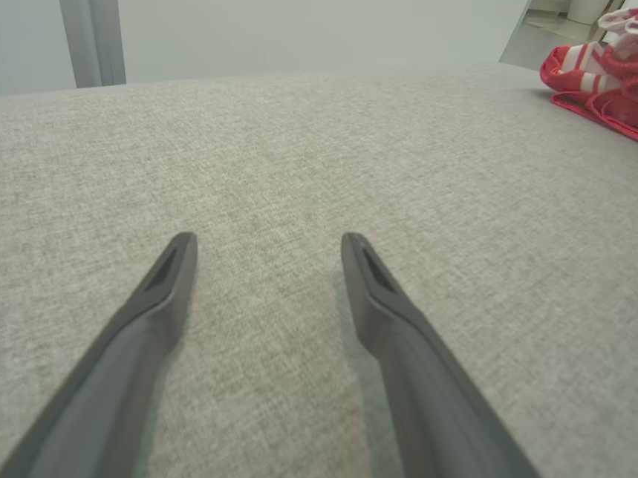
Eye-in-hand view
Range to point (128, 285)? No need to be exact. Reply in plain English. Around 3 inches.
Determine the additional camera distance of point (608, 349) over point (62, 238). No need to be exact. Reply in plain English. About 1 inch.
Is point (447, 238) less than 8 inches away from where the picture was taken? Yes
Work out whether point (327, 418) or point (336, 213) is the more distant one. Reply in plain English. Point (336, 213) is the farther one.
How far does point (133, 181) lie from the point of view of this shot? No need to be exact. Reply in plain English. Estimated at 5 inches.
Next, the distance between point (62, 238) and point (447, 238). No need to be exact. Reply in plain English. I get 5 inches.
